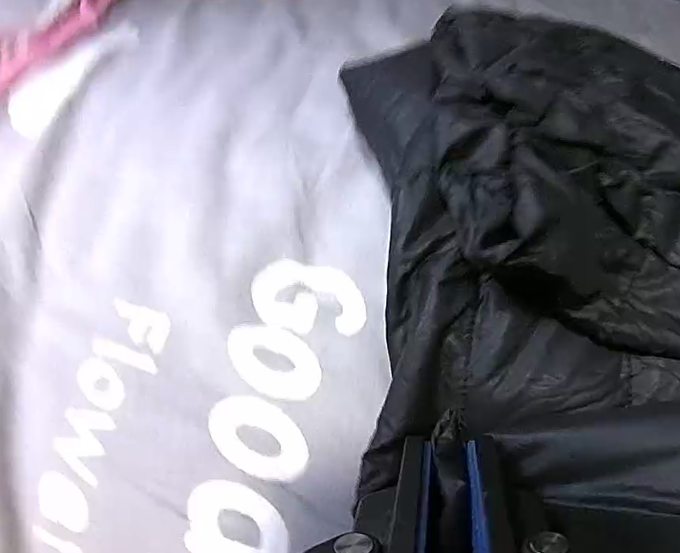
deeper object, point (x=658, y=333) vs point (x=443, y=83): point (x=443, y=83)
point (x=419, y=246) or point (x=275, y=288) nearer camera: point (x=419, y=246)
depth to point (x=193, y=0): 37.1 centimetres
